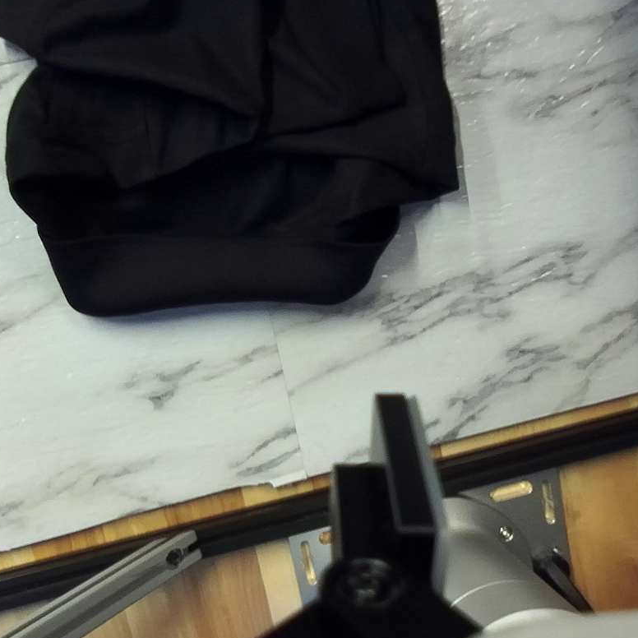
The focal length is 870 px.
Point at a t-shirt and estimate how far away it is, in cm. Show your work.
Position in the image: (219, 263)
Opposite edges: (7, 144), (452, 119)
Apparent size = √((452 - 7)² + (144 - 119)²) = 446 px
Actual size ≈ 25.2 cm
Distance from the camera = focal length · actual size / apparent size = 870 · 25.2 / 446 = 49.2 cm
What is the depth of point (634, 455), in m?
0.59
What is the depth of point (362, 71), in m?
0.49
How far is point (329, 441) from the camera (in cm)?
55.3
